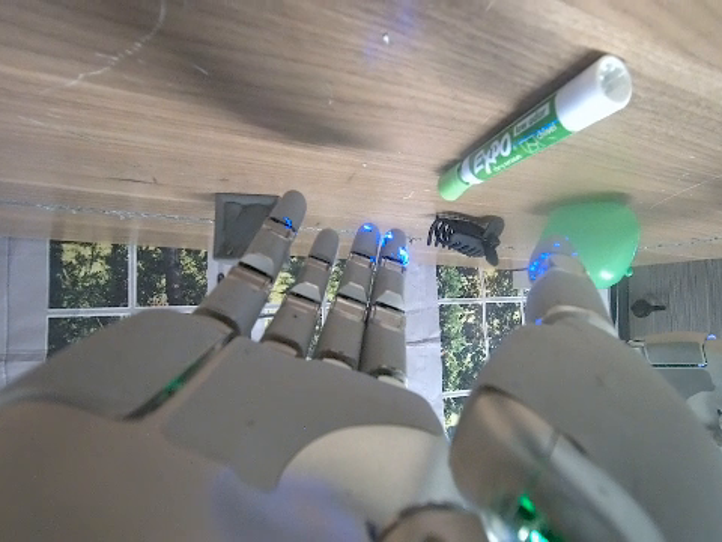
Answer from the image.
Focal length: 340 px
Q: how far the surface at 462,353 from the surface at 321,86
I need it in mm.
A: Approx. 712 mm.
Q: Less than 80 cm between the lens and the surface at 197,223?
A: Yes.
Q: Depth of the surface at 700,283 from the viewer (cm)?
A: Approx. 144.4 cm.
